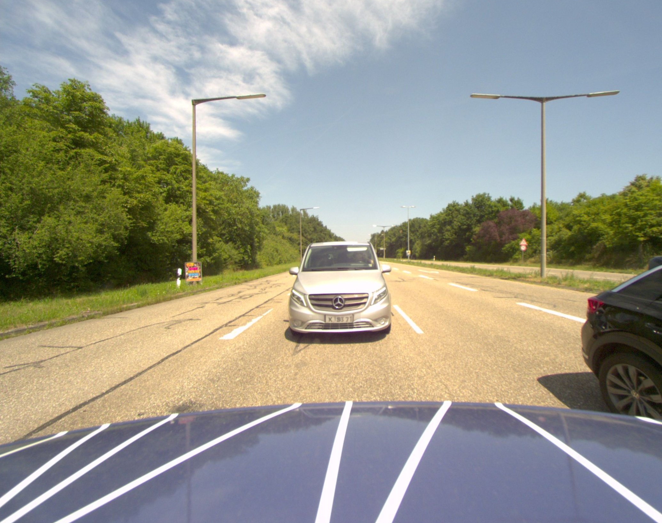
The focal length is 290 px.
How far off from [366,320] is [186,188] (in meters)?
19.8

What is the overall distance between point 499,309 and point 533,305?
58.5 inches

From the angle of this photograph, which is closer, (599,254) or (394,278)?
(394,278)

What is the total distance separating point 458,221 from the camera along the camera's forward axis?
54.8 meters

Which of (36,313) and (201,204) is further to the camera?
(201,204)

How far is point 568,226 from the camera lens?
3376cm

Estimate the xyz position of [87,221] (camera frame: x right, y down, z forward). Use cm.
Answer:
(-908, -150, 1159)

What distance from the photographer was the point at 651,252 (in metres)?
22.7

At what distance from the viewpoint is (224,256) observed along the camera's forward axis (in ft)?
87.2

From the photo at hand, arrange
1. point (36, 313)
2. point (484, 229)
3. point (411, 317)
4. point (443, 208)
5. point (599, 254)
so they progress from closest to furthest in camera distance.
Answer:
point (411, 317) → point (36, 313) → point (599, 254) → point (484, 229) → point (443, 208)

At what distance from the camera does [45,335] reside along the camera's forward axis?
22.4 ft

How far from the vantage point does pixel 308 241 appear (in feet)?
234

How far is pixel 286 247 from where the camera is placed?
5953cm

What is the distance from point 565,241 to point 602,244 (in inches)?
184

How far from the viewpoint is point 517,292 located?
36.5 ft

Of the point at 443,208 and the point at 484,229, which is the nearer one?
the point at 484,229

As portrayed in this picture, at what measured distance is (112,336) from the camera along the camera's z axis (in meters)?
6.69

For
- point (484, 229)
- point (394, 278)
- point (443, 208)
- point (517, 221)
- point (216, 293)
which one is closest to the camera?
point (216, 293)

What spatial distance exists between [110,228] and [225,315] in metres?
7.29

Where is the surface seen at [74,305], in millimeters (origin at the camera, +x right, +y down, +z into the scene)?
(-7963, 1369, 9714)

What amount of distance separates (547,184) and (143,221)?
1965 cm

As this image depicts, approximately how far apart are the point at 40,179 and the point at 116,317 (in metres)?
5.51

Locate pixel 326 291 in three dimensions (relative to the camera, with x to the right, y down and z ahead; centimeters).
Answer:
(-5, 52, 504)
